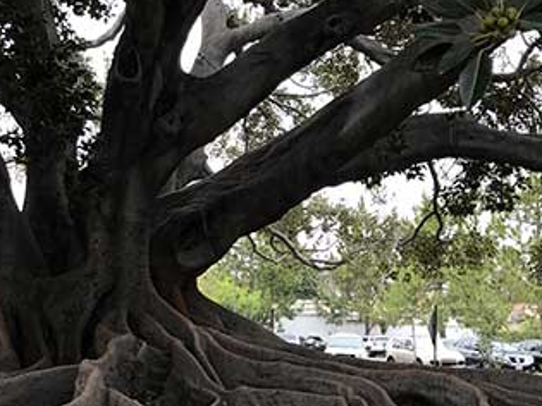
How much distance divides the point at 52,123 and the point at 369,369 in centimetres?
395

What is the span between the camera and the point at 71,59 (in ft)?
25.8

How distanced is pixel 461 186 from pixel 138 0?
5302 mm

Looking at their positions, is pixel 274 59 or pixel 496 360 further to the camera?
pixel 496 360

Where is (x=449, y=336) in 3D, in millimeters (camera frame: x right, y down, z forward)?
(11490, 8642, 56415)

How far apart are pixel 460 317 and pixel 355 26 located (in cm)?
3009

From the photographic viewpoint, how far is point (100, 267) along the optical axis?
8168mm

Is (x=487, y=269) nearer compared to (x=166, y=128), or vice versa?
(x=166, y=128)

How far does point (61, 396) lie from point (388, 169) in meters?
4.49

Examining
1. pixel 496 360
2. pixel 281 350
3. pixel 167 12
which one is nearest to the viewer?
pixel 167 12

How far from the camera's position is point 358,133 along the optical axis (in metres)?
7.34

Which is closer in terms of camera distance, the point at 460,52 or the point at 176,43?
the point at 460,52

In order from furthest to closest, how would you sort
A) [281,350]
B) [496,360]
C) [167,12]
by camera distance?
[496,360] → [281,350] → [167,12]

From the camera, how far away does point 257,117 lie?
16.8 metres

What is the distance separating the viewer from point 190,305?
31.8 ft

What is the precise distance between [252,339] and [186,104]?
299 centimetres

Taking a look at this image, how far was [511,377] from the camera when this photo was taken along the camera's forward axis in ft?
29.9

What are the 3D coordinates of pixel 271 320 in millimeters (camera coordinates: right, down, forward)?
(-21, 6908, 50525)

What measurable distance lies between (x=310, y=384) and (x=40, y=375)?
2.41m

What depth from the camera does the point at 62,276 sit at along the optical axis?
8.30m

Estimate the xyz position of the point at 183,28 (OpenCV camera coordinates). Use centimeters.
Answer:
(-78, -152, 772)

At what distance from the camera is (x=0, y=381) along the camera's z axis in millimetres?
6731

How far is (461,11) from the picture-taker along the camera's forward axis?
339 centimetres
